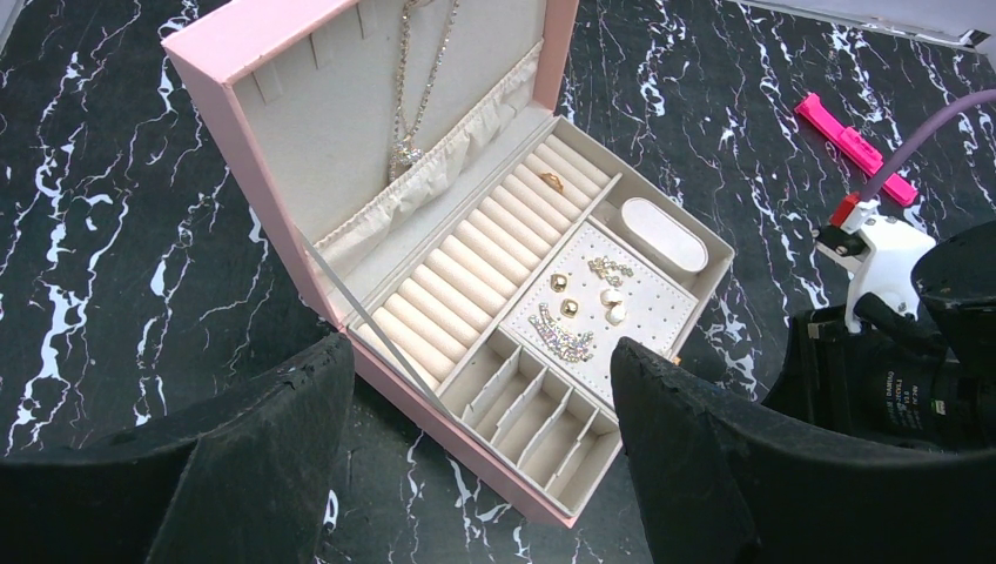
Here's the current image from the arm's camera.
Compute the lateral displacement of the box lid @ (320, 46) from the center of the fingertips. Lining my fingers up with the box lid @ (320, 46) takes a sideways move of 6.0 cm to the left.
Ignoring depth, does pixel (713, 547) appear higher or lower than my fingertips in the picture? In the picture, pixel (713, 547) appears lower than the fingertips.
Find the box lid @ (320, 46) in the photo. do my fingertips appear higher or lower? In the photo, the fingertips appear lower than the box lid @ (320, 46).
